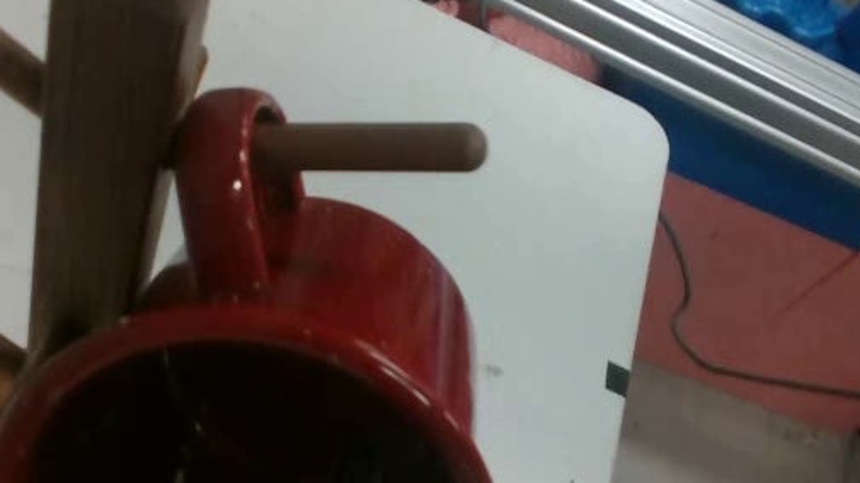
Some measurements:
Guess how far the upright post at [111, 97] is from the lens.
(A) 18.8 centimetres
(B) 36.7 centimetres
Answer: A
What's the camera depth reading for the horizontal peg at [377, 148]?
(A) 11.2 centimetres
(B) 3.7 centimetres
(C) 6.5 centimetres
(D) 19.3 centimetres
Answer: D
How long is the horizontal peg at [377, 148] please?
(A) 4.6 centimetres
(B) 7.7 centimetres
(C) 2.8 centimetres
Answer: A
Any idea how far the upright post at [111, 97] is from the mug at [222, 191]?
(A) 6.7 centimetres
(B) 4.1 centimetres
(C) 10.7 centimetres
(D) 2.6 centimetres
Answer: D
